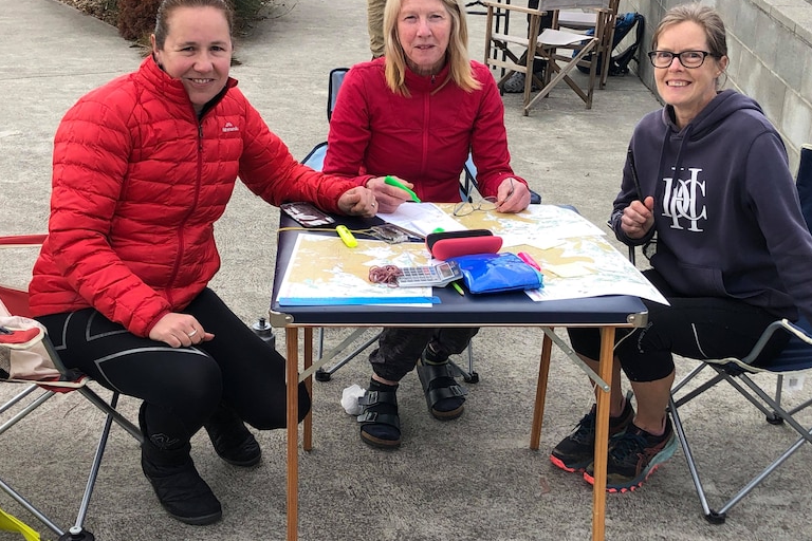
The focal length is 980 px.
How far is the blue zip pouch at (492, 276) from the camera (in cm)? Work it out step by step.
Edges: (461, 279), (541, 272)
True size ≈ 18.8 cm
Size in the image = √((541 − 461)² + (279 − 272)²) = 80 px
Depth = focal length × true size ÷ size in the image = 980 × 18.8 ÷ 80 = 230.3 cm
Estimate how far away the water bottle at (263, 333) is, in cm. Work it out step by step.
Edges: (252, 324), (275, 349)
True size ≈ 11.9 cm
Size in the image = √((275 − 252)² + (349 − 324)²) = 34 px
Depth = focal length × true size ÷ size in the image = 980 × 11.9 ÷ 34 = 343.0 cm
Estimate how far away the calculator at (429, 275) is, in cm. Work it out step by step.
Edges: (396, 281), (461, 272)
True size ≈ 15.7 cm
Size in the image = √((461 − 396)² + (281 − 272)²) = 66 px
Depth = focal length × true size ÷ size in the image = 980 × 15.7 ÷ 66 = 233.1 cm
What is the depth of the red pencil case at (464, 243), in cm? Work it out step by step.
Edges: (426, 247), (502, 242)
True size ≈ 19.2 cm
Size in the image = √((502 − 426)² + (247 − 242)²) = 76 px
Depth = focal length × true size ÷ size in the image = 980 × 19.2 ÷ 76 = 247.6 cm
